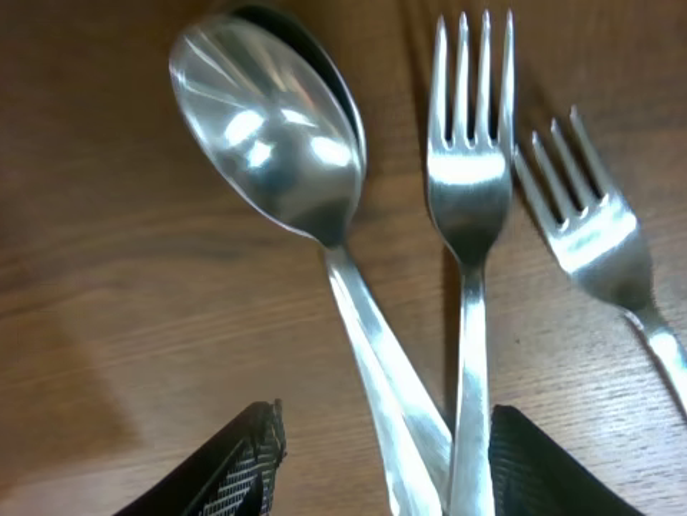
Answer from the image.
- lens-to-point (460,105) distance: 5 inches
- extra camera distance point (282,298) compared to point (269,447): 3 inches
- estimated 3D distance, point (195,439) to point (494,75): 7 inches
